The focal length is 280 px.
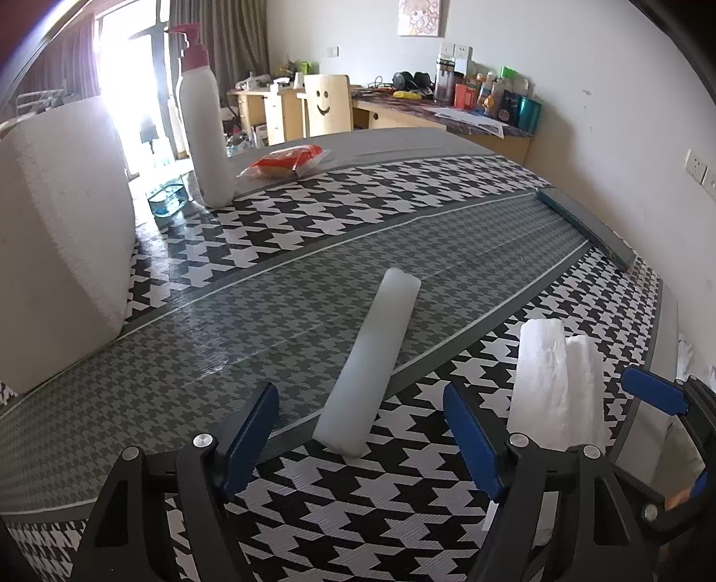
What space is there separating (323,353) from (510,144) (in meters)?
0.959

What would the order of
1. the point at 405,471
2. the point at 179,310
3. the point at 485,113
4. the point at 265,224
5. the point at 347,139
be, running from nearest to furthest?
the point at 405,471 < the point at 179,310 < the point at 265,224 < the point at 347,139 < the point at 485,113

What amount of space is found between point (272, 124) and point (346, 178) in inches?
67.50

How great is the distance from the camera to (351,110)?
77.6 centimetres

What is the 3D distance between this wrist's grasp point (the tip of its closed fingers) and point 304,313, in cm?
5.2

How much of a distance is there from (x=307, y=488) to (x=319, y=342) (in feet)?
0.242

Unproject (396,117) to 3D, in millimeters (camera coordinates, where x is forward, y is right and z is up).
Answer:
(651, 105, 565)

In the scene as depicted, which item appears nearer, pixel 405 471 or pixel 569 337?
pixel 405 471

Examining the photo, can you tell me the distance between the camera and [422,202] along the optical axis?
0.244m

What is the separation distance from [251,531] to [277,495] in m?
0.022

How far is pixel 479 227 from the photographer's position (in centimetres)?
22.3

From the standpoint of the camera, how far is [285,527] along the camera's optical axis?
8.4 cm

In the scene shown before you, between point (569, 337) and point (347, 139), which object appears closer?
point (569, 337)

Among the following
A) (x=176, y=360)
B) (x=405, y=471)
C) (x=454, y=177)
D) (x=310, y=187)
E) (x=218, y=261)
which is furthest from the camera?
(x=454, y=177)

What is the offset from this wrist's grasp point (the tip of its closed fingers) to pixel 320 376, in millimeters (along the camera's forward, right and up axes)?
(0, -19, 4)

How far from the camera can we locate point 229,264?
0.592ft

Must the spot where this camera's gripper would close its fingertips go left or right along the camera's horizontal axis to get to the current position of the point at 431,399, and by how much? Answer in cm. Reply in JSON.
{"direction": "right", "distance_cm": 3.4}

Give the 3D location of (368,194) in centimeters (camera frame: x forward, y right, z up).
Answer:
(24.8, 0.8, 11.3)

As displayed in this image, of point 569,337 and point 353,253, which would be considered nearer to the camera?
point 569,337

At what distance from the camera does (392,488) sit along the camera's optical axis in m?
0.098

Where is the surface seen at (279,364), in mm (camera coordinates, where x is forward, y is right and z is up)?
(134, -41, -27)

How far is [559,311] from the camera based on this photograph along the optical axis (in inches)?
6.47

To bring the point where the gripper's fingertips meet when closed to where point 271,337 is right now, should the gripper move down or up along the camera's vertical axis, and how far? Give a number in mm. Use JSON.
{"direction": "up", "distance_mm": 21}

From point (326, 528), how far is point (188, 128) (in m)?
0.294

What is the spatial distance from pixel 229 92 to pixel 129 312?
3.240 meters

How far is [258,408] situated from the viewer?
9.1cm

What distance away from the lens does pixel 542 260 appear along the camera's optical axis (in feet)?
0.659
